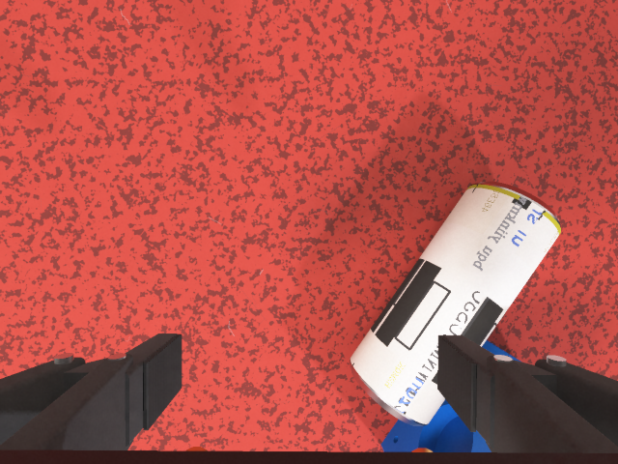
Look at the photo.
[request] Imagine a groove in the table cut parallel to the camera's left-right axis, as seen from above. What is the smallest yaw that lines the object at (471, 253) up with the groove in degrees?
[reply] 55
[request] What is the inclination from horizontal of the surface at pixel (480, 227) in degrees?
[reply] 46
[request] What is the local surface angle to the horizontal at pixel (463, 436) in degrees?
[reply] 90
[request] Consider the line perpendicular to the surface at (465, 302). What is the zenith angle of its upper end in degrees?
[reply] 15
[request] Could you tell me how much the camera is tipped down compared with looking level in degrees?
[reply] 84
